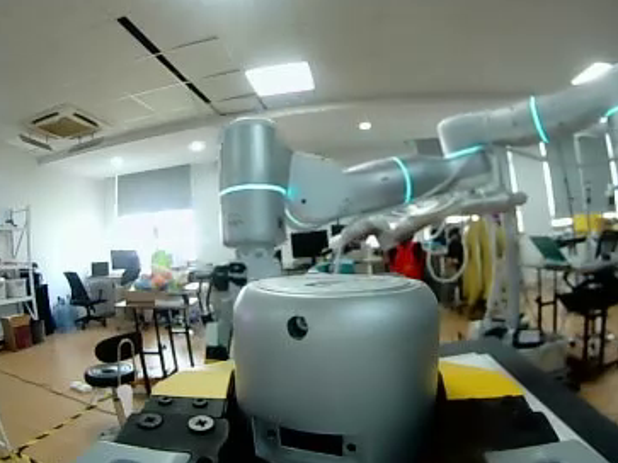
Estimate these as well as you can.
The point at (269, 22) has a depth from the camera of 91.7 inches.
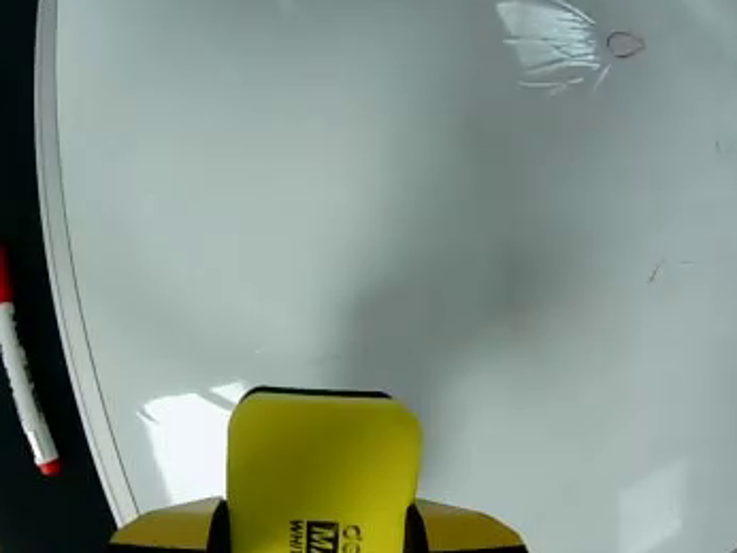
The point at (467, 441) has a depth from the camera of 8.7 inches.
